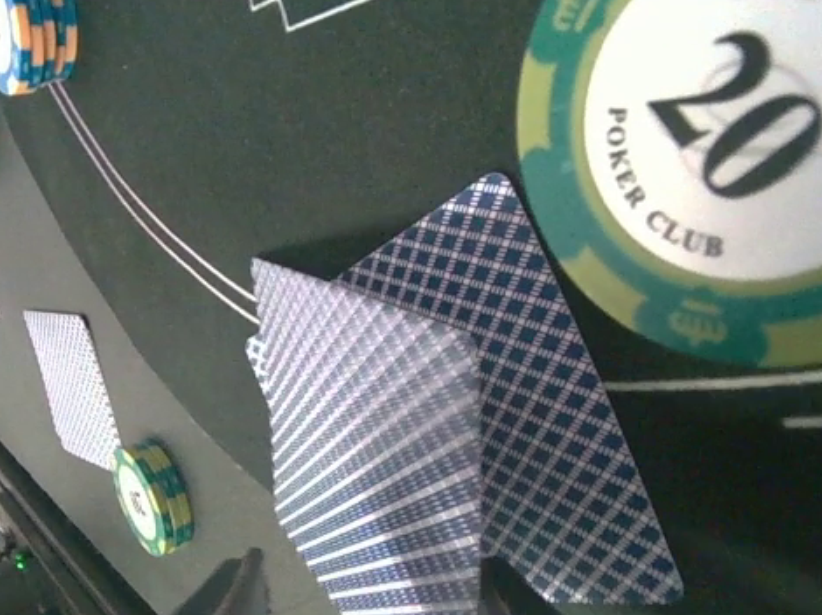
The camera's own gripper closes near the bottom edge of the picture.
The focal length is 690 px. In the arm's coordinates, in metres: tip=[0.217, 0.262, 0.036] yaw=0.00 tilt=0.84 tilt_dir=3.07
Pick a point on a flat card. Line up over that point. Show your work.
Flat card: pixel (562, 406)
Spot straight below the gripper: (414, 560)
Gap right in the image ~ 0.010 m
Gap up in the image ~ 0.024 m
Image right, in the arm's axes = (cos(yaw), sin(yaw)) = (cos(0.00), sin(0.00)) = (1.000, 0.000)
Image up, in the arm's axes = (-sin(yaw), cos(yaw)) = (0.000, 1.000)
Move = gap right * image right + gap up * image up = 0.010 * (1.000, 0.000) + 0.024 * (0.000, 1.000) = (0.010, 0.024) m
Goal = tip + move = (0.217, 0.262) + (0.010, 0.024) = (0.227, 0.286) m
Length of the move = sqrt(0.010**2 + 0.024**2) = 0.026 m
Lined up to begin with (within 0.02 m)? 0.026 >= 0.02, so no
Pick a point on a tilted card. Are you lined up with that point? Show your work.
Tilted card: pixel (387, 456)
Spot straight below the gripper: (414, 560)
Gap right in the image ~ -0.010 m
Gap up in the image ~ 0.012 m
Image right, in the arm's axes = (cos(yaw), sin(yaw)) = (cos(0.00), sin(0.00)) = (1.000, 0.000)
Image up, in the arm's axes = (-sin(yaw), cos(yaw)) = (0.000, 1.000)
Move = gap right * image right + gap up * image up = -0.010 * (1.000, 0.000) + 0.012 * (0.000, 1.000) = (-0.010, 0.012) m
Goal = tip + move = (0.217, 0.262) + (-0.010, 0.012) = (0.207, 0.274) m
Length of the move = sqrt((-0.010)**2 + 0.012**2) = 0.016 m
Lined up (within 0.02 m)? 0.016 < 0.02, so yes
